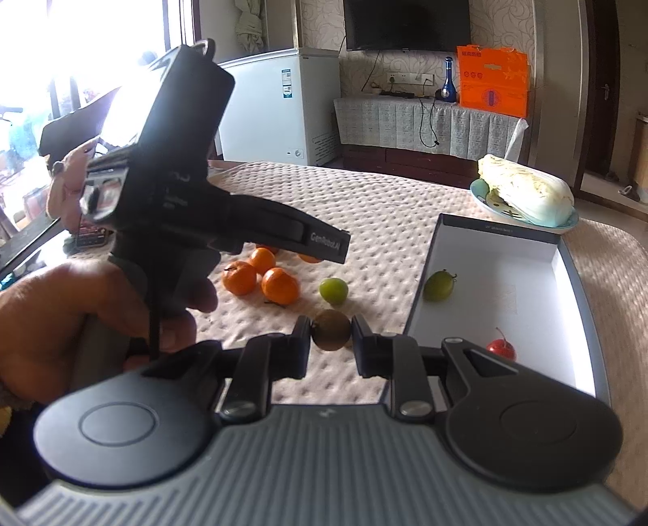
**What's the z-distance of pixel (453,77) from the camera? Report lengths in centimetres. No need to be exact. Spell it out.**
One hundred sixty-five centimetres.

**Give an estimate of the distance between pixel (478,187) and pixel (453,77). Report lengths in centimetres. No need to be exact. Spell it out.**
One hundred sixty-seven centimetres.

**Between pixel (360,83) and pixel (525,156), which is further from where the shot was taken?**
Pixel (360,83).

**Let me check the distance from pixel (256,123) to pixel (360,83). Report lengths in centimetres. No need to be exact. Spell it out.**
Eighty-six centimetres.

